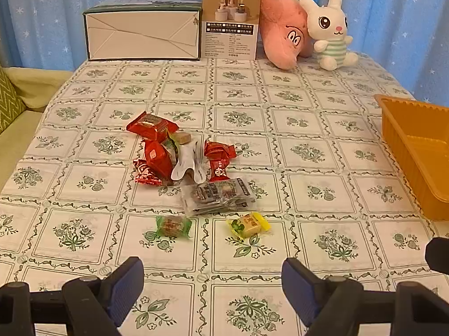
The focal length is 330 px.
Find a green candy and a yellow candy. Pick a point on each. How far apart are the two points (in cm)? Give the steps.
Green candy: at (172, 226), depth ~ 35.6 cm
Yellow candy: at (247, 224), depth ~ 36.5 cm
Difference across the image ~ 8.3 cm
Depth difference = 36.5 - 35.6 = 0.9 cm
Straight-line distance = sqrt(difference across the image**2 + depth difference**2) = sqrt(8.3**2 + 0.9**2) = 8.3 cm
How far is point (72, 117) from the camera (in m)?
0.537
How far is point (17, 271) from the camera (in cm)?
30.9
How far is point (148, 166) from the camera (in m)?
0.412
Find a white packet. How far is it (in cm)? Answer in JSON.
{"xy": [187, 163], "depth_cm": 42.1}
